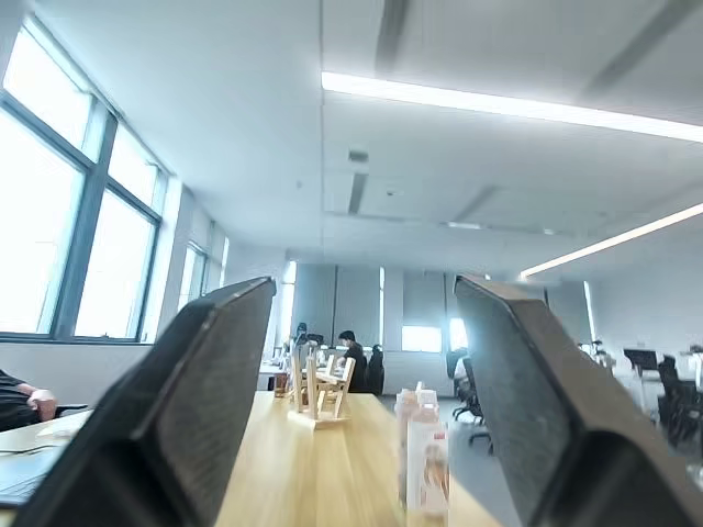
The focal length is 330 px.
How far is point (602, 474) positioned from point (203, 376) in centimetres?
7.8

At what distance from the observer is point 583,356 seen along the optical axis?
6.6cm

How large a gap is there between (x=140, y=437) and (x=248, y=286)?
37 mm

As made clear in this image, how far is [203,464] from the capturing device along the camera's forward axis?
7.7 cm

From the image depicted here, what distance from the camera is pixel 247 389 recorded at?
0.294 feet

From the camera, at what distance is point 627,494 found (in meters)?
0.054

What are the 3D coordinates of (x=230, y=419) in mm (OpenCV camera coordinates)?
(-31, 35, 83)

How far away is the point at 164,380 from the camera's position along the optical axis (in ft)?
0.221

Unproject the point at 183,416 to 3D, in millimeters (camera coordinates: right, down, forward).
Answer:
(-36, 29, 70)

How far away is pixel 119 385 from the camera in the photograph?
0.068 m

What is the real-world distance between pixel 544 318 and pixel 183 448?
0.263 feet

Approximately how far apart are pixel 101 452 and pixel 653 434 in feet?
0.306

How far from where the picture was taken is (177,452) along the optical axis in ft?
0.227

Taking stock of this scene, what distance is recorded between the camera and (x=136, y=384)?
0.067 m

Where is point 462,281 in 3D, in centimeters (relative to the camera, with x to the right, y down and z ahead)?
(3.0, 0.0, 9.5)

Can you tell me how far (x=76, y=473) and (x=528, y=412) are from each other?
83 millimetres

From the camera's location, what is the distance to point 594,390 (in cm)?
6.0
